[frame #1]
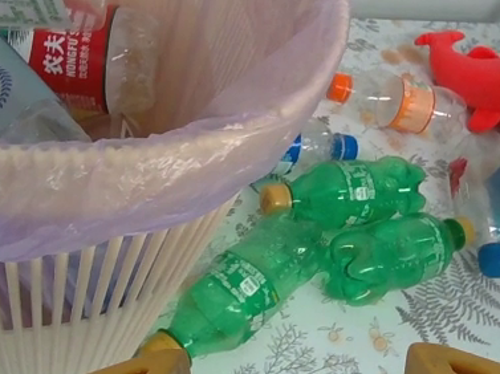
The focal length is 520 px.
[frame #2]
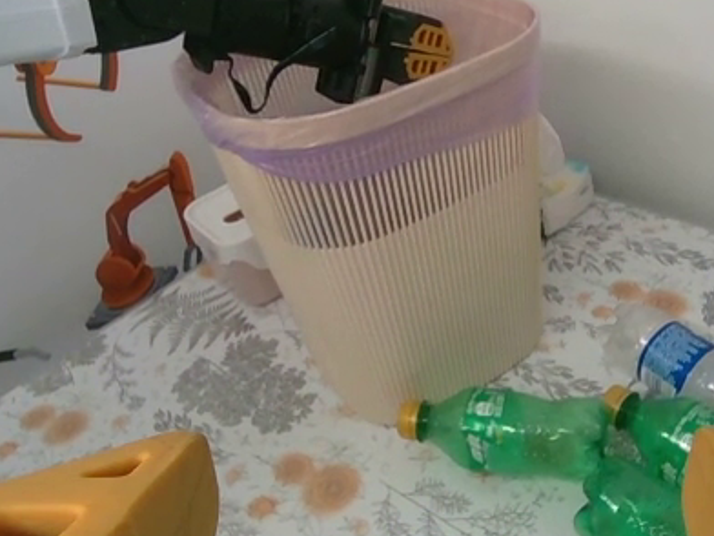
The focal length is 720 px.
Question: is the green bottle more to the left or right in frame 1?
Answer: right

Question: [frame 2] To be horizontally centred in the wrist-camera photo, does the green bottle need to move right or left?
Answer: left

